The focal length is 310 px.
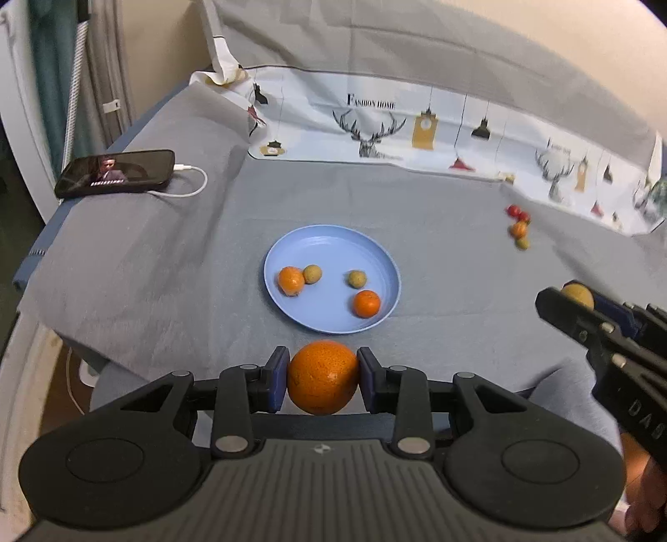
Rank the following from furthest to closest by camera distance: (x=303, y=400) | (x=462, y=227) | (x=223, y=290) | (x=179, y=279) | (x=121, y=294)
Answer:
(x=462, y=227) → (x=223, y=290) → (x=179, y=279) → (x=121, y=294) → (x=303, y=400)

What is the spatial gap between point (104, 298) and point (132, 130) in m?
0.316

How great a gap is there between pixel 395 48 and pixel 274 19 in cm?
29.4

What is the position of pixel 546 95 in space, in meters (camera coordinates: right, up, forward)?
(0.638, 0.528, 0.601)

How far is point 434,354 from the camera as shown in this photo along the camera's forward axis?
406 mm

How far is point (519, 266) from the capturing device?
0.541 meters

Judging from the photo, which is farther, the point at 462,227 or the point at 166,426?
the point at 462,227

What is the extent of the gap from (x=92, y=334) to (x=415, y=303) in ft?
1.374

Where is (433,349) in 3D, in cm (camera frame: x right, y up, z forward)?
(15.3, -9.8, 41.1)

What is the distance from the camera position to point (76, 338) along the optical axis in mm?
200

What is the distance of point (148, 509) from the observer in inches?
1.41

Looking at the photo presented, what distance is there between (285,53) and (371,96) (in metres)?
0.233

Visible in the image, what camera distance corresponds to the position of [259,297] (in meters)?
0.423

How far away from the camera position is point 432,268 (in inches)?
19.94

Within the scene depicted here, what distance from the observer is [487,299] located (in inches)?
18.80

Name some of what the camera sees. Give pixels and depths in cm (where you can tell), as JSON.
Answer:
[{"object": "yellow-green fruit", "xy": [522, 243], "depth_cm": 57.5}, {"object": "printed white sheet", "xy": [438, 133], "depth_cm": 72.2}, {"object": "phone", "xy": [116, 173], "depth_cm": 30.2}, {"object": "blue plate", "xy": [325, 244], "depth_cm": 49.4}, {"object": "white charging cable", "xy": [206, 182]}]

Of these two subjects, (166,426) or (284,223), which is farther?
(284,223)

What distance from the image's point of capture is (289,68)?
60.2 cm
